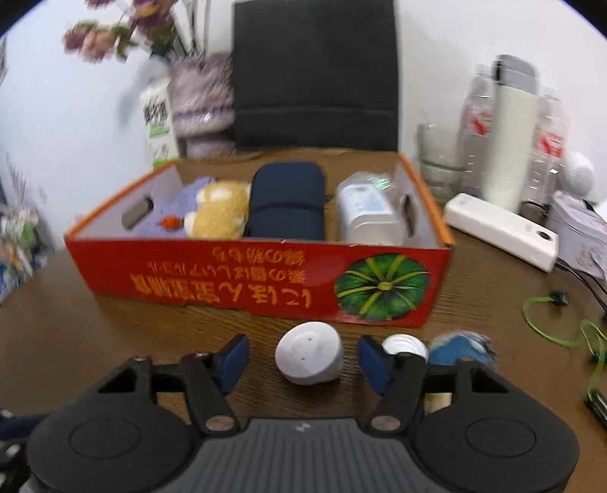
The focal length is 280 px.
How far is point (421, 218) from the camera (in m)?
0.21
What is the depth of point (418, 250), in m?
0.15
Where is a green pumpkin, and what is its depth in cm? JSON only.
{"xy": [383, 288], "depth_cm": 17.1}
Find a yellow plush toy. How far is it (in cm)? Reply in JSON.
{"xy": [220, 212], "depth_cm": 24.5}
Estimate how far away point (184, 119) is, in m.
0.40
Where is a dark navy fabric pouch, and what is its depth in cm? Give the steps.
Position in the image: (286, 201)
Edge pixels: (250, 199), (325, 201)
Size in the image = √((325 - 250)² + (201 - 199)²) = 75 px
Physical size ≈ 6.8 cm
Depth = focal length × physical size / size in the image = 280 × 6.8 / 75 = 25.4 cm
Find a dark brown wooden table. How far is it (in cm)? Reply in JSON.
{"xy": [114, 341], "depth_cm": 19.1}
